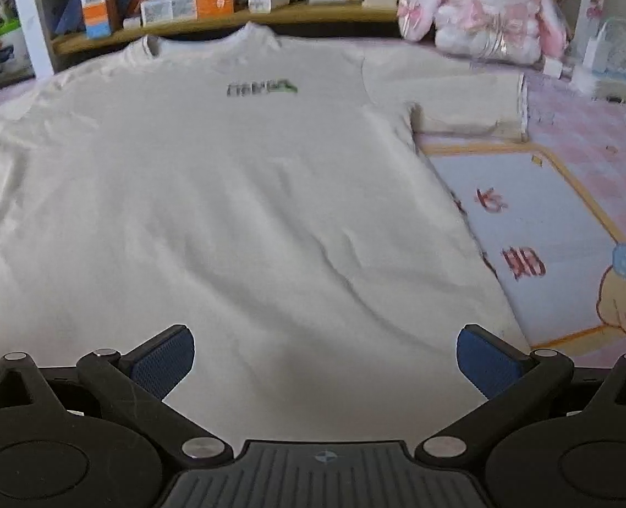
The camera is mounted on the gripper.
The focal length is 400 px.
From where the picture was taken, the point at (449, 96) is about 40.0 cm away.
Looking through the camera, the point at (399, 288) is about 22.6 cm away.
The camera sees the point at (501, 128) at a depth of 33.5 cm.
Relative to the point at (545, 375), the point at (143, 332) is further back by 13.5 cm.
The range offset of the point at (54, 141) beyond the point at (83, 280) is 12.7 cm.
The straight-line distance between the point at (399, 288) and the point at (54, 141) is 37.5 cm.
The point at (449, 96) and the point at (143, 332) sit about 37.1 cm from each other.
